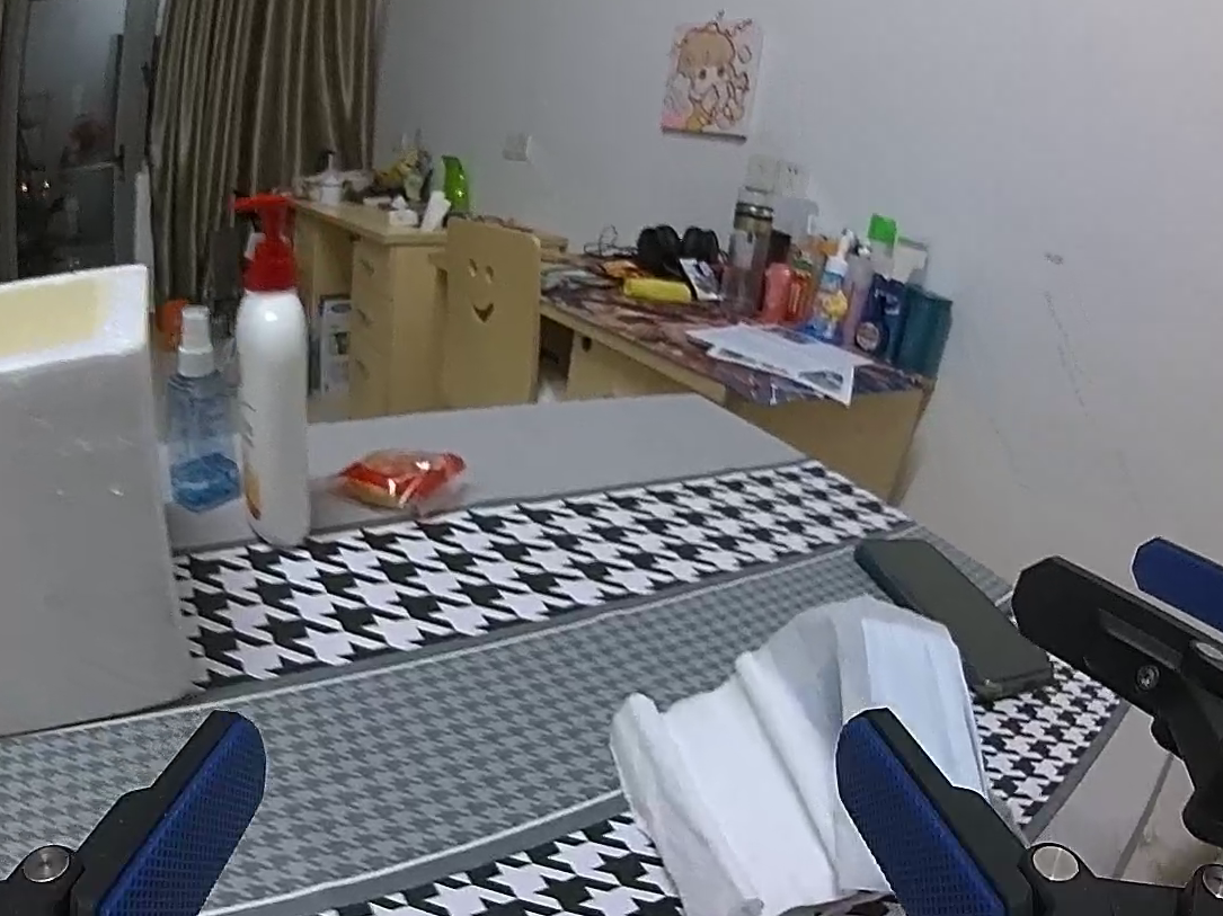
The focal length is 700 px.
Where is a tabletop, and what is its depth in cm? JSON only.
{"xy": [543, 432], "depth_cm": 59.1}
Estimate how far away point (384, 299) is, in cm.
184.6
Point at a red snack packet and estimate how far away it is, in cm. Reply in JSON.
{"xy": [402, 477], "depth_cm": 44.0}
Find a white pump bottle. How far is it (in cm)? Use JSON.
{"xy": [274, 394], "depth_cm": 34.6}
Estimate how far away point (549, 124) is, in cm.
197.2
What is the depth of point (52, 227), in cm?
277.7
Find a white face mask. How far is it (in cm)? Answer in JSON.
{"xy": [903, 664], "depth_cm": 23.1}
